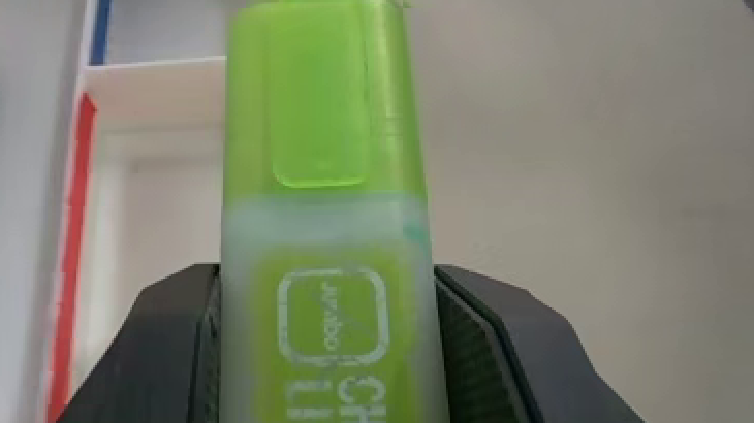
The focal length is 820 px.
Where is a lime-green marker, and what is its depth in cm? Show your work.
Location: (333, 366)
Edges: (222, 362), (441, 362)
Size in pixels = 441 − 222 = 219 px
Physical size ≈ 2.3 cm
Distance = focal length × physical size ÷ size in pixels = 820 × 2.3 ÷ 219 = 8.6 cm
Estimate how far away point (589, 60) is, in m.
0.176
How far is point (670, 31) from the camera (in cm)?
18.2
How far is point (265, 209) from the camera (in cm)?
9.3
